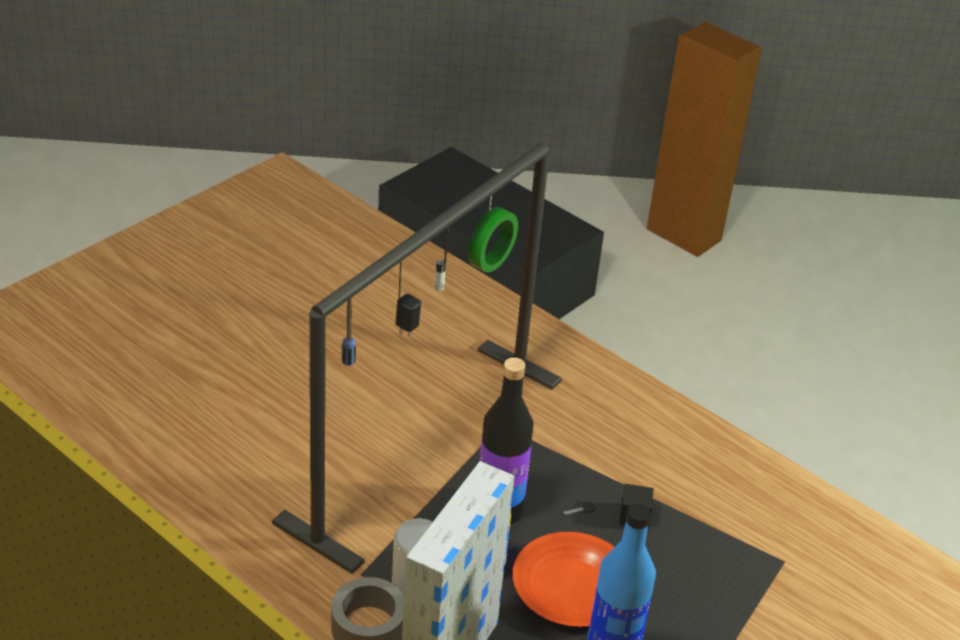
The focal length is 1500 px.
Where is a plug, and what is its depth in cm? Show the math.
Position in the image: (408, 313)
Edge pixels: (406, 331), (410, 294)
Span in pixels = √((410 − 406)² + (331 − 294)²) = 37 px
True span ≈ 5.4 cm
Depth = focal length × true span / span in pixels = 1500 × 5.4 / 37 = 218.9 cm
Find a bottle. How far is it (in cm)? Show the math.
Position in the image: (624, 583)
Edge pixels: (600, 569), (654, 579)
Span in pixels = √((654 − 600)² + (579 − 569)²) = 55 px
True span ≈ 7.3 cm
Depth = focal length × true span / span in pixels = 1500 × 7.3 / 55 = 199.1 cm
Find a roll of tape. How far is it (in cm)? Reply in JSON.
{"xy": [363, 598], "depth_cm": 217.9}
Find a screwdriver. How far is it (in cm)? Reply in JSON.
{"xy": [349, 341], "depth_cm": 209.2}
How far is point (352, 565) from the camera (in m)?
2.237
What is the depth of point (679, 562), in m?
2.300
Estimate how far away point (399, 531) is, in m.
2.162
